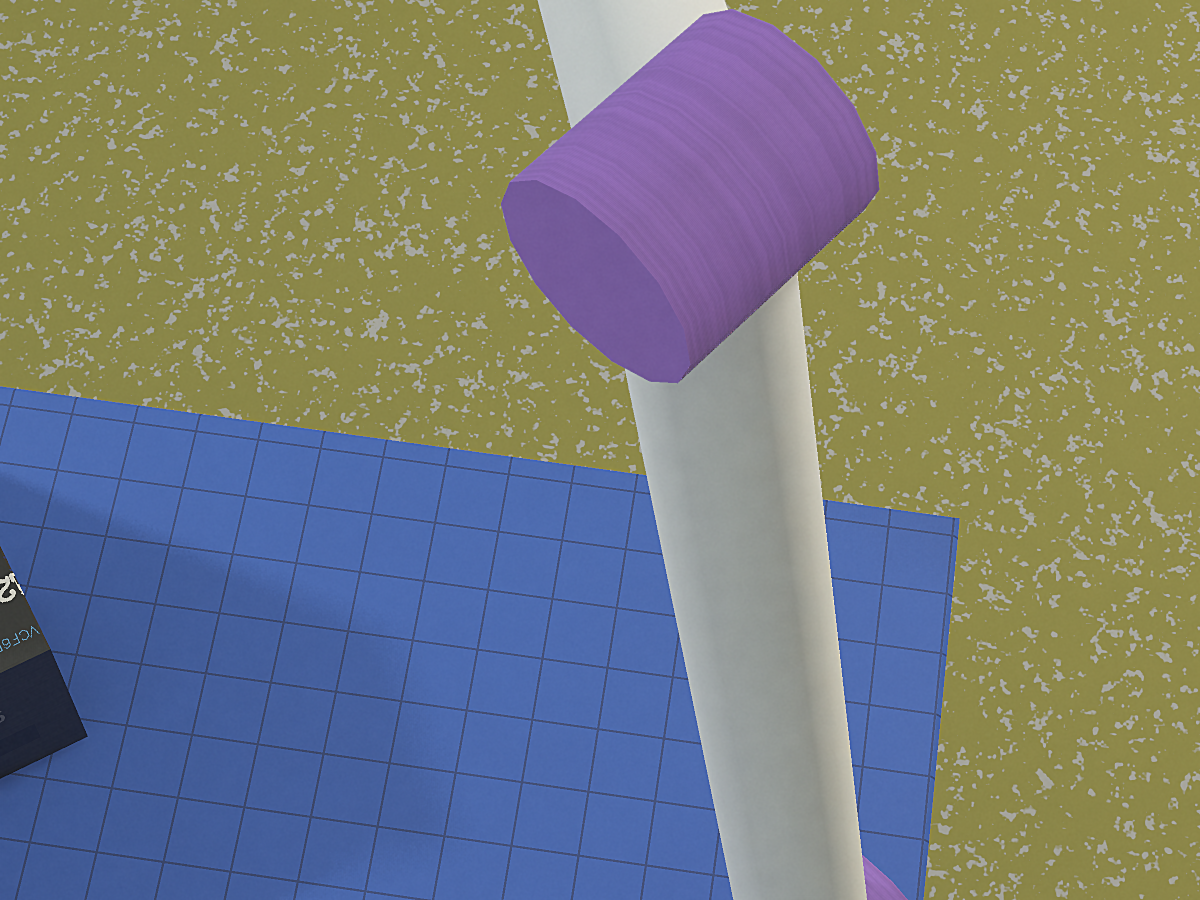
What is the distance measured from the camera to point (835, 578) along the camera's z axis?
3.731ft

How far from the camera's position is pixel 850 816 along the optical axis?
32.42 inches

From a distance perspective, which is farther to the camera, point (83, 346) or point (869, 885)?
point (83, 346)

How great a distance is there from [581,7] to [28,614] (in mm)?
474

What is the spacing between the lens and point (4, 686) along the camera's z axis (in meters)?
1.024

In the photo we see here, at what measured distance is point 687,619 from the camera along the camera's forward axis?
71.8cm

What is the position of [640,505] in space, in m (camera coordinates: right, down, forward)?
(0.017, 0.023, 1.150)

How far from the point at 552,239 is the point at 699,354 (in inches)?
1.60

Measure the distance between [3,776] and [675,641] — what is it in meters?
0.275

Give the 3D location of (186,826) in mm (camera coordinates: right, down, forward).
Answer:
(-163, 149, 1085)

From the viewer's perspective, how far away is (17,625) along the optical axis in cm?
102.0

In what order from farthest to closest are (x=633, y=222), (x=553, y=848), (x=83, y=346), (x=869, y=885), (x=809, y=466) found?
1. (x=83, y=346)
2. (x=553, y=848)
3. (x=869, y=885)
4. (x=809, y=466)
5. (x=633, y=222)

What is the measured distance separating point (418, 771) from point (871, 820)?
7.14 inches

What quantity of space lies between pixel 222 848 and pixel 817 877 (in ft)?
1.083

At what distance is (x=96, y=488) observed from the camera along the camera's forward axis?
115.0 centimetres

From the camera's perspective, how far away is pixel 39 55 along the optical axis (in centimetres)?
206.4

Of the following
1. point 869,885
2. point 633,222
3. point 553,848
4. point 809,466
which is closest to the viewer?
point 633,222

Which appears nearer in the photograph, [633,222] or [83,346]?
[633,222]

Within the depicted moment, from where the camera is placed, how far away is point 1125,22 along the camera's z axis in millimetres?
2094

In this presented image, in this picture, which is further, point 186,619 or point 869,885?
point 186,619

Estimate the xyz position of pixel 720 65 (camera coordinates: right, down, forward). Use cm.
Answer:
(2.5, -8.1, 58.0)

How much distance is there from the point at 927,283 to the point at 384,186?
0.403 m

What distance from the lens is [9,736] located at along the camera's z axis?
1.063m
